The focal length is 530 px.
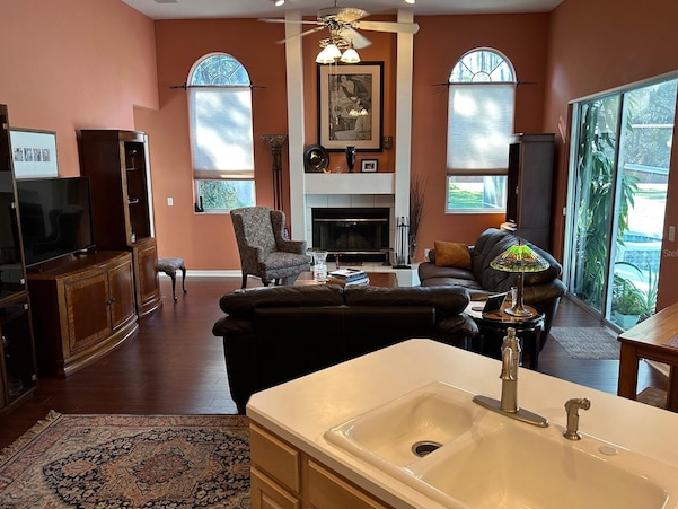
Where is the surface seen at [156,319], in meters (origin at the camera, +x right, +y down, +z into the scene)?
(-1.95, 0.70, 5.64)

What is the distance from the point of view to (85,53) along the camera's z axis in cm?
545

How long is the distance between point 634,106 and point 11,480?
551 centimetres

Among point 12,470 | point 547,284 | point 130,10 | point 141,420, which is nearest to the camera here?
point 12,470

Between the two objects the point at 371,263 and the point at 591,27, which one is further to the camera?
the point at 371,263

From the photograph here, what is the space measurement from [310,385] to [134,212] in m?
4.73

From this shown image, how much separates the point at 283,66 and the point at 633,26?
427 centimetres

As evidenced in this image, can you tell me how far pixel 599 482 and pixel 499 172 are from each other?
21.3 feet

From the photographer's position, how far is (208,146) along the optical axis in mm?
7537

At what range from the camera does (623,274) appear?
5.00 metres

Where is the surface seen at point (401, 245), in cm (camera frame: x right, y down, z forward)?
(86, -13, 727)

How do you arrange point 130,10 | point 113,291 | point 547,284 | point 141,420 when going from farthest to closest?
1. point 130,10
2. point 113,291
3. point 547,284
4. point 141,420

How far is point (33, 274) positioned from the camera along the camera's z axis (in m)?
4.05

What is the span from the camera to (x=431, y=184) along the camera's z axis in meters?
7.44

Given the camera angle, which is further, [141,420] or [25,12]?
[25,12]

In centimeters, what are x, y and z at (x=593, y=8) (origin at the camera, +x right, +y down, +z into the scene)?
(272, -262, 556)

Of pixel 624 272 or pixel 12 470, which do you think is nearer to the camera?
pixel 12 470

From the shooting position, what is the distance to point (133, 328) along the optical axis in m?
5.20

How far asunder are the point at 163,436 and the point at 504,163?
586 centimetres

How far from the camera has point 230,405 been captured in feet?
11.9

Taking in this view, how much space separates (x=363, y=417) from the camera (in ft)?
5.10

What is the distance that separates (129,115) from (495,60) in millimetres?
4865

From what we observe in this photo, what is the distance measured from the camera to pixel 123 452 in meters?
3.07
